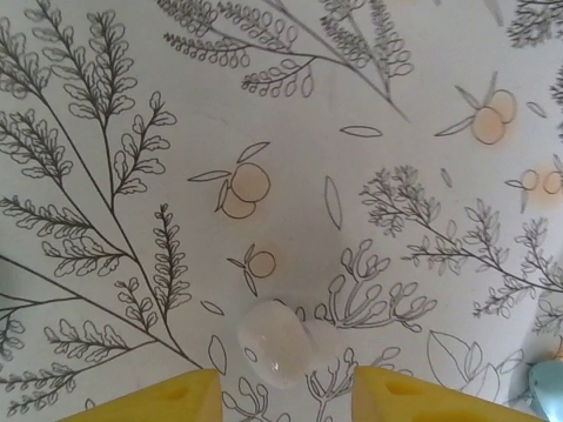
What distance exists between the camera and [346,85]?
107mm

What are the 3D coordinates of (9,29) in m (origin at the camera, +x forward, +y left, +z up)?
(0.085, 0.051, 0.034)

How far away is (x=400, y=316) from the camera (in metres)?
0.128

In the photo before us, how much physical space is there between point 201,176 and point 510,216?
0.089 meters

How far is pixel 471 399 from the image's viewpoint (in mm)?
74

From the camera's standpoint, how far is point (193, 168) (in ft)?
0.333

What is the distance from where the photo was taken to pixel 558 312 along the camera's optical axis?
0.482 ft

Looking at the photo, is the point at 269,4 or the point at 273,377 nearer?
the point at 269,4

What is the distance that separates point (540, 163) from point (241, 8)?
93mm

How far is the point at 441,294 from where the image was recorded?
0.131 metres

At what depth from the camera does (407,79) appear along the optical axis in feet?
0.365

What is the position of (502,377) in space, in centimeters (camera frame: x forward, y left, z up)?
(14.7, -7.1, -5.4)

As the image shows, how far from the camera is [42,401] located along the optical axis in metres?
0.104

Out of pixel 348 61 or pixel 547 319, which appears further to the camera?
pixel 547 319

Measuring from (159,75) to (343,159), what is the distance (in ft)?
0.152

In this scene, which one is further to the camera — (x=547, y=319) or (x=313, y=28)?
(x=547, y=319)

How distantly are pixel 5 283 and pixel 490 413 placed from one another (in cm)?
9.5

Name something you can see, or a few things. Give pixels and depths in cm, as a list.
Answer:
- whitish earbud (279,340): 11.8 cm
